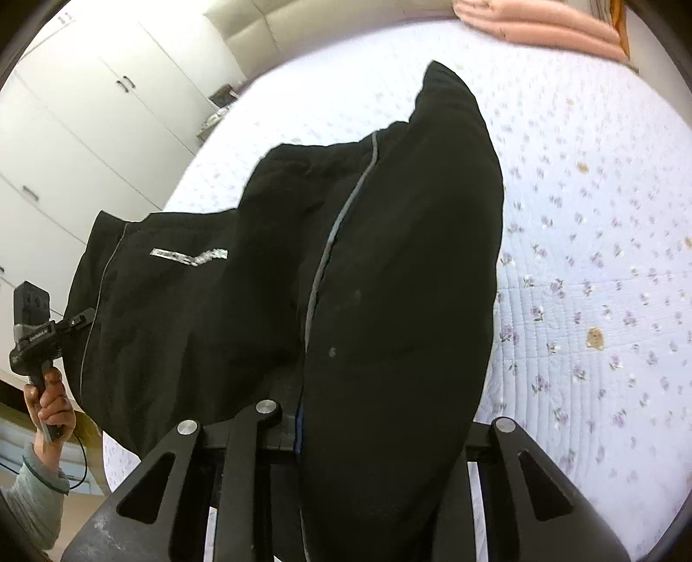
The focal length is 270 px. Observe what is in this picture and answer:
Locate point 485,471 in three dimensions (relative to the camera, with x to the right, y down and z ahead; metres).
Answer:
(0.041, 0.051, 0.056)

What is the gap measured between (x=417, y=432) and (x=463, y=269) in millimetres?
46

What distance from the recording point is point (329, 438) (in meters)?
0.067

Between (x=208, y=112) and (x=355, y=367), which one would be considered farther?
(x=208, y=112)

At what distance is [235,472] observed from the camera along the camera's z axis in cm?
5.1

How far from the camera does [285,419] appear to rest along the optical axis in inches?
3.02

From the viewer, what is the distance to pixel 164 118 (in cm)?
125.5

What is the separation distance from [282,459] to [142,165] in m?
1.816

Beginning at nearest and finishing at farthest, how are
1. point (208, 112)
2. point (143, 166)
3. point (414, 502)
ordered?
point (414, 502) < point (143, 166) < point (208, 112)

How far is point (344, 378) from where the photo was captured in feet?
0.234

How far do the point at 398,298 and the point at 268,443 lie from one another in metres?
0.058

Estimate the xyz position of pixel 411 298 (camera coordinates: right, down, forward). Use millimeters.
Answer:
(18, 2, 71)

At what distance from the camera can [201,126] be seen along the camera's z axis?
1.577 metres

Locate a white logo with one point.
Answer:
(188, 259)

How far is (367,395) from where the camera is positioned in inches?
2.68

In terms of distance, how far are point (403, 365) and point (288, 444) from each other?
0.041m

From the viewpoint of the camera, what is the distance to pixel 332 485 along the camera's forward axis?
0.206 feet

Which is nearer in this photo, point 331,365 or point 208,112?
point 331,365
